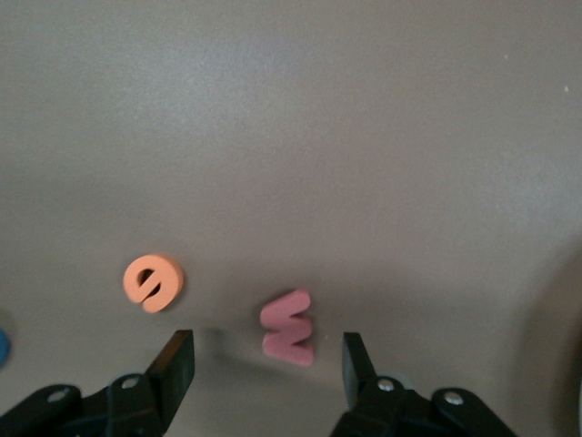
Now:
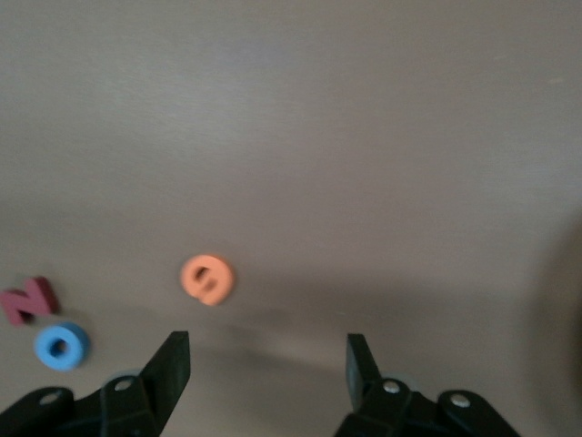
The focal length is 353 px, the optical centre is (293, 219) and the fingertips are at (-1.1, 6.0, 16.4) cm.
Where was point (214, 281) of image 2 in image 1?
[159, 285]
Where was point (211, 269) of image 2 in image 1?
[157, 270]
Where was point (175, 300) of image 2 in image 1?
[113, 307]
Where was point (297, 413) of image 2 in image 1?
out of view
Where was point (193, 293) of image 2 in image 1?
[134, 298]
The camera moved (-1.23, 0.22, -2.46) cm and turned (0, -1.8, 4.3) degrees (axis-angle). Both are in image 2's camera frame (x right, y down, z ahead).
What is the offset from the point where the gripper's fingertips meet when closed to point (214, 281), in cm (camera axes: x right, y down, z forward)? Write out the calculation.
In image 1: (159, 285)
Lens distortion: small
Without the rotation = (159, 285) rotated by (0, 1.8, -4.3) degrees = (177, 294)
Shift in x = 177 − 214 = -37 px
Pixels from centre = 177 − 293 = -116 px
Depth = (focal length × move right − pixels from centre × move ahead) ÷ shift = (353 × (-1.23) − (-116) × (-2.46)) ÷ (-37) = (-434.19 − 285.36) ÷ (-37) = -719.55 ÷ (-37) = 19.4 cm
Right of the camera = (x − centre x) × depth ÷ focal length = (214 − 293) × 19.4 ÷ 353 = -4.3 cm
Down from the camera = (y − centre y) × depth ÷ focal length = (281 − 219) × 19.4 ÷ 353 = 3.4 cm
Offset = (right, down, depth) − fingertips = (-4.3, 3.4, 19.4) − (-1.1, 6.0, 16.4) = (-3.2, -2.6, 3.0) cm
Between the fingers? no
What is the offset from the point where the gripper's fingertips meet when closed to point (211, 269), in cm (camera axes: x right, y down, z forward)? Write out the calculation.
In image 1: (157, 270)
Lens distortion: small
Without the rotation = (157, 270) rotated by (0, 1.8, -4.3) degrees = (174, 279)
Shift in x = 174 − 211 = -37 px
Pixels from centre = 174 − 293 = -119 px
Depth = (focal length × move right − pixels from centre × move ahead) ÷ shift = (353 × (-1.23) − (-119) × (-2.46)) ÷ (-37) = (-434.19 − 292.74) ÷ (-37) = -726.93 ÷ (-37) = 19.6 cm
Right of the camera = (x − centre x) × depth ÷ focal length = (211 − 293) × 19.6 ÷ 353 = -4.6 cm
Down from the camera = (y − centre y) × depth ÷ focal length = (269 − 219) × 19.6 ÷ 353 = 2.8 cm
Offset = (right, down, depth) − fingertips = (-4.6, 2.8, 19.6) − (-1.1, 6.0, 16.4) = (-3.5, -3.2, 3.2) cm
Between the fingers? no
